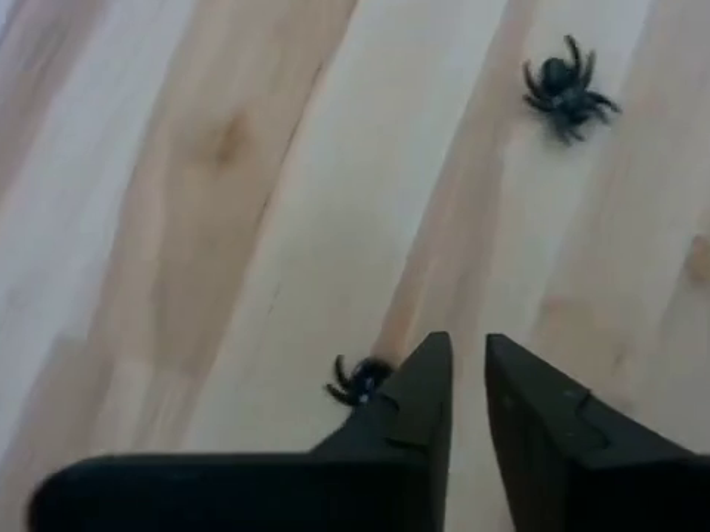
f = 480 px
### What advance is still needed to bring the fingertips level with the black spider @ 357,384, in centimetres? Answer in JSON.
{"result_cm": 3.1}

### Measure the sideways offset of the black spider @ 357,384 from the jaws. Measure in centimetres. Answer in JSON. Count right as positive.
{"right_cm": -3.1}

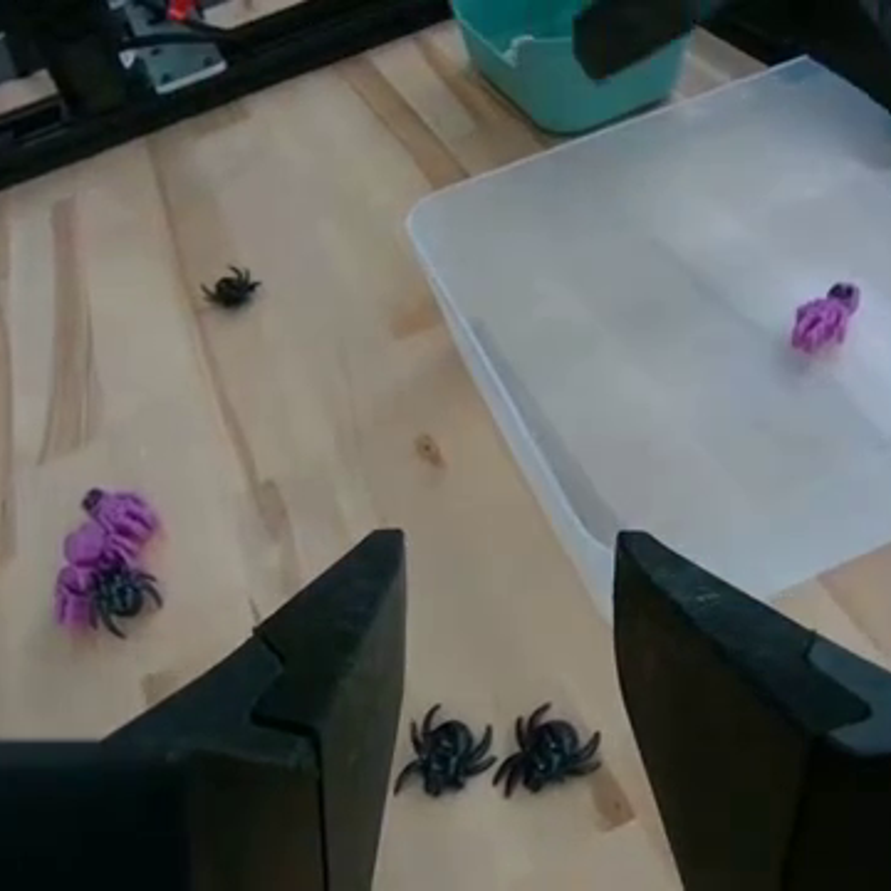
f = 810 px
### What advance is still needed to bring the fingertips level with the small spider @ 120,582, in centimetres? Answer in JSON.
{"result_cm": 16.3}

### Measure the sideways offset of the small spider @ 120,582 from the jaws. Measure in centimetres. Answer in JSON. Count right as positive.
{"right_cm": -13.0}

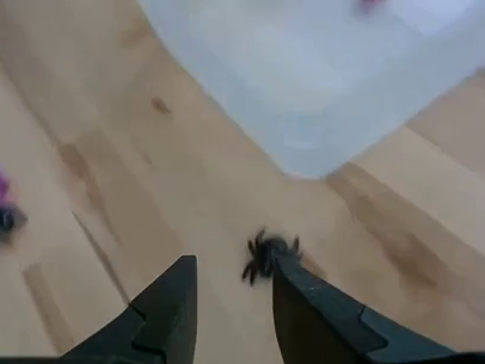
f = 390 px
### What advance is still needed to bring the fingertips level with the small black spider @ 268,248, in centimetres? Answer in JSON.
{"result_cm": 7.9}

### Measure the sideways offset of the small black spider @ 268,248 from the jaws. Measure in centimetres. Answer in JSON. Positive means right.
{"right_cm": 2.1}

